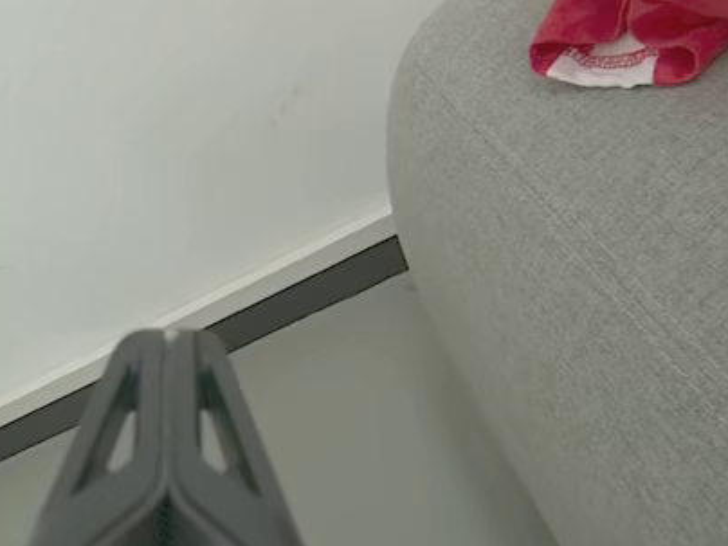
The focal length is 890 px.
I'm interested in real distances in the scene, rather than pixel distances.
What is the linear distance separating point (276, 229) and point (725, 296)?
0.54 metres

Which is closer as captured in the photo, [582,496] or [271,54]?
[582,496]

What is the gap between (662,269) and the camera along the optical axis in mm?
284

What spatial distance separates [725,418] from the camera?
251 millimetres

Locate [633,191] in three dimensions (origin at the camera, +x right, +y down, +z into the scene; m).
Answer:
(0.084, -0.026, 0.306)

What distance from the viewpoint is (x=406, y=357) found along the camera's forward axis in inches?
30.06

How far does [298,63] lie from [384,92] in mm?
78

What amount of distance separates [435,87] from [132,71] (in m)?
0.33

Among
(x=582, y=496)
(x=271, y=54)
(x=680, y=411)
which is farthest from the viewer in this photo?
(x=271, y=54)

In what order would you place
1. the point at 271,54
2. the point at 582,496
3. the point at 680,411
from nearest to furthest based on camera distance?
the point at 680,411
the point at 582,496
the point at 271,54

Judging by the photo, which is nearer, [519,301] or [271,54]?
[519,301]

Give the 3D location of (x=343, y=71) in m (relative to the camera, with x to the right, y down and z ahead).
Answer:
(-0.019, -0.161, 0.716)

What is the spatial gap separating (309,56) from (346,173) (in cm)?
11.1

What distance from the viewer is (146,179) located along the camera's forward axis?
2.356ft

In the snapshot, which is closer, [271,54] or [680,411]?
[680,411]

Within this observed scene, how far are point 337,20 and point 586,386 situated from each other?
1.513 feet

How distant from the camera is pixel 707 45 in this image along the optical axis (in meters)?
0.31

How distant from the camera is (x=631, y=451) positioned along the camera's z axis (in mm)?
281

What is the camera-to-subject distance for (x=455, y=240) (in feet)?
1.29

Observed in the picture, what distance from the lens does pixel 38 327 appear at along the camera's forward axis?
765mm

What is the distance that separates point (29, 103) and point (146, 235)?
15.3cm

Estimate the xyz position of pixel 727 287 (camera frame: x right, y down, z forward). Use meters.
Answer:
(0.097, 0.004, 0.265)

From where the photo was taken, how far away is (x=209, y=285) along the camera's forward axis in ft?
2.59
